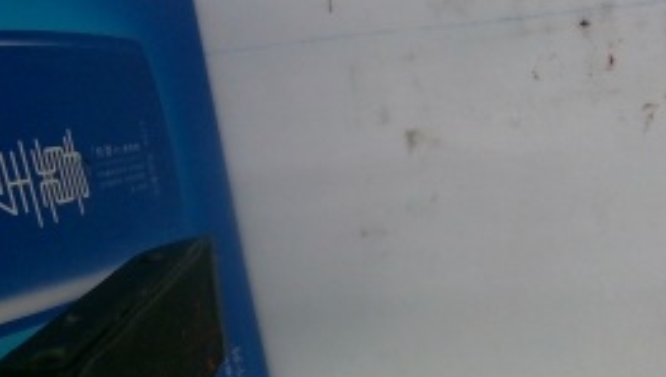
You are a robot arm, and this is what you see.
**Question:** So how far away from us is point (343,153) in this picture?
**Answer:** It's roughly 8.7 inches from the lens.

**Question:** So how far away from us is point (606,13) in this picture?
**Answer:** It's roughly 7.6 inches from the lens.

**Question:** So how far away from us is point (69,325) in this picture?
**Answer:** It's roughly 2.8 inches from the lens.

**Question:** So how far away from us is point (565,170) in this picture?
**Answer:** It's roughly 8.0 inches from the lens.

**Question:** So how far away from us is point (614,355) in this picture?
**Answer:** It's roughly 8.3 inches from the lens.

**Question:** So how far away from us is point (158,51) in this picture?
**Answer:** It's roughly 7.4 inches from the lens.

